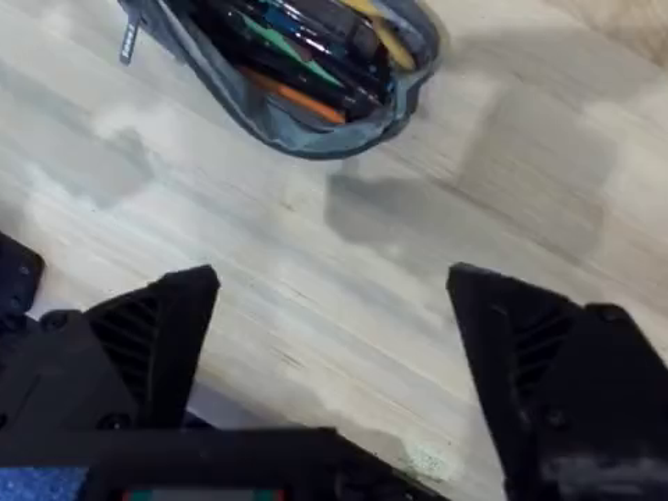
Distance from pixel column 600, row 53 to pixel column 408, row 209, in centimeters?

16

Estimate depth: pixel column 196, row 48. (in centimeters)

29

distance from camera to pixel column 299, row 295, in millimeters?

431

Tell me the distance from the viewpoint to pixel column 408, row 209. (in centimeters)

39

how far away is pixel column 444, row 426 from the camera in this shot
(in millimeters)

445

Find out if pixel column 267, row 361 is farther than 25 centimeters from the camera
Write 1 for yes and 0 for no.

1

